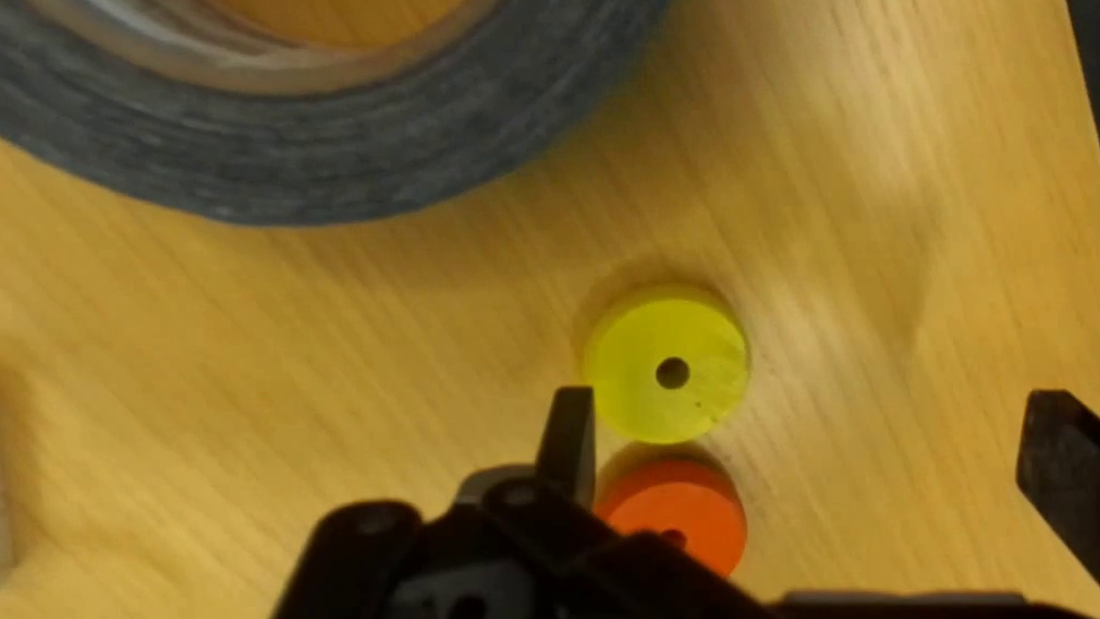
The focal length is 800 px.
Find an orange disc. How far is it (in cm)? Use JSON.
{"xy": [680, 502], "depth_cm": 18.7}
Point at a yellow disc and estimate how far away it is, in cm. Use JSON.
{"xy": [635, 357], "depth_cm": 17.3}
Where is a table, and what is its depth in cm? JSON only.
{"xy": [897, 183], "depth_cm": 17.7}
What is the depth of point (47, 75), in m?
0.105
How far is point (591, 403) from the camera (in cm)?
14.6
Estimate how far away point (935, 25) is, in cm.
16.5
